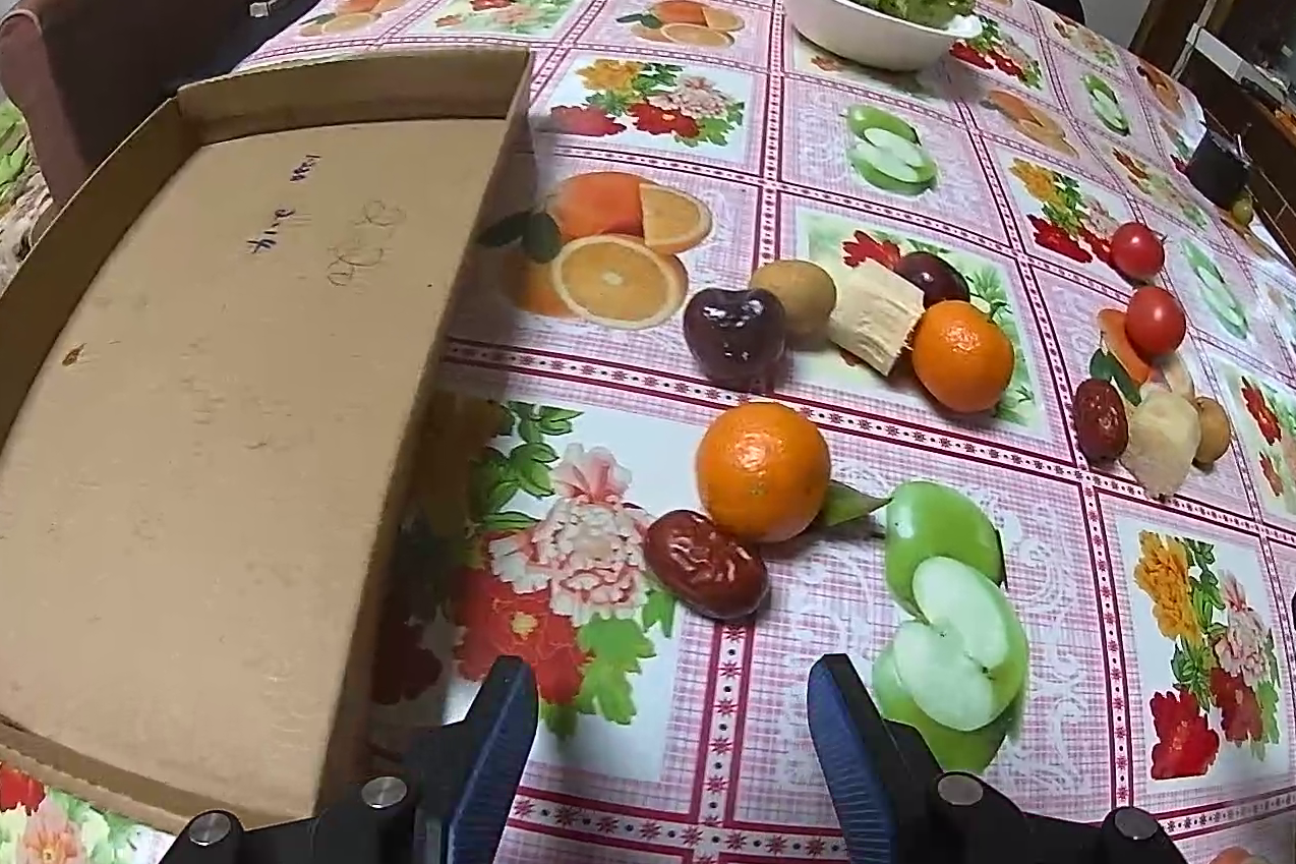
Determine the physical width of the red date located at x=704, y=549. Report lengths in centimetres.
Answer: 1.9 centimeters wide.
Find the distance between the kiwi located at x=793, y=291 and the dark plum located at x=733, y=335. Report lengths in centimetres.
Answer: They're about 2.9 centimeters apart.
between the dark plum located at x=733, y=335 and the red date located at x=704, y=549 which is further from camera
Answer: I think the dark plum.
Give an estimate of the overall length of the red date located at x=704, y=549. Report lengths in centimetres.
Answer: 3.2 centimeters end to end.
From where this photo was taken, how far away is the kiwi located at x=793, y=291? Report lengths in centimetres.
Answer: Maybe 18.0 centimeters.
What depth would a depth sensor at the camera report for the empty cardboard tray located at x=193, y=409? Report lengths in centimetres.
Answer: 15.4 centimeters from the camera.
